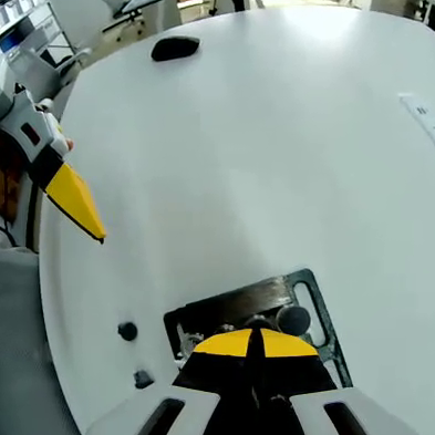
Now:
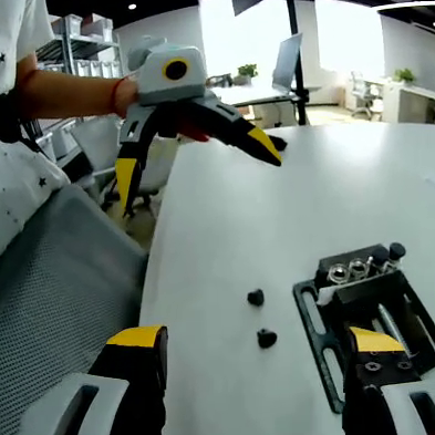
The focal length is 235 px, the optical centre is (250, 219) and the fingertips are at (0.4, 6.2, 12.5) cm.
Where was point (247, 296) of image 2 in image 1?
[118, 329]
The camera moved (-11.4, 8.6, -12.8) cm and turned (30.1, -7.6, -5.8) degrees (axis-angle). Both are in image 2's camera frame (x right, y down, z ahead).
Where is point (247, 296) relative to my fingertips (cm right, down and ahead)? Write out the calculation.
In image 1: (118, 329)
Lens distortion: too large to triangulate
Depth ≈ 24.6 cm
Right of the camera ≈ -0.3 cm
Down from the camera ≈ 8.3 cm
From the fingertips = (right, down, depth) - fingertips = (-0.3, 8.3, 24.6) - (0.4, 6.2, 12.5) = (-0.7, 2.1, 12.1) cm
If I closed now, would that point be between the fingertips? no
